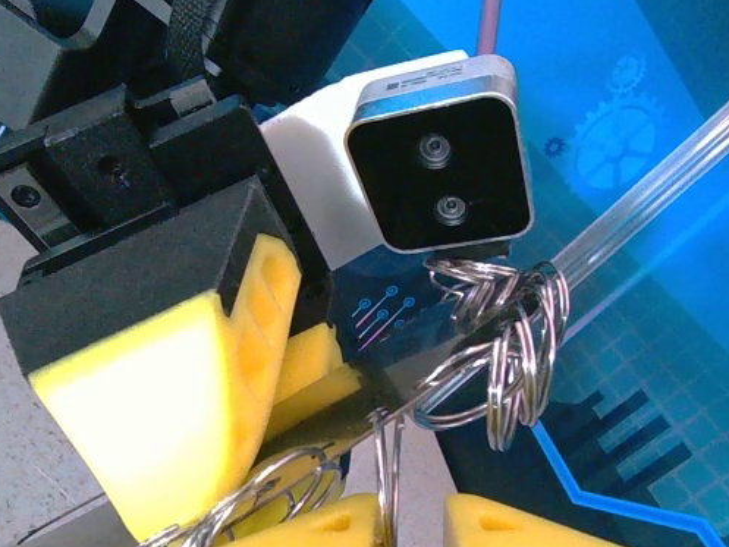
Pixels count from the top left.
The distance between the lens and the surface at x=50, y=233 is 5.7 inches.
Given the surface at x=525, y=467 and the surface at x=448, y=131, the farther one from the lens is the surface at x=525, y=467.
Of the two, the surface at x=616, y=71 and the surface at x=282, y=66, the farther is the surface at x=616, y=71.
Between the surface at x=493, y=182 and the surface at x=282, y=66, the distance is 3.8 inches.
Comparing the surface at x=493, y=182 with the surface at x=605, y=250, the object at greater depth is the surface at x=605, y=250.
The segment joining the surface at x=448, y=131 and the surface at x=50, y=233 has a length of 3.9 inches.
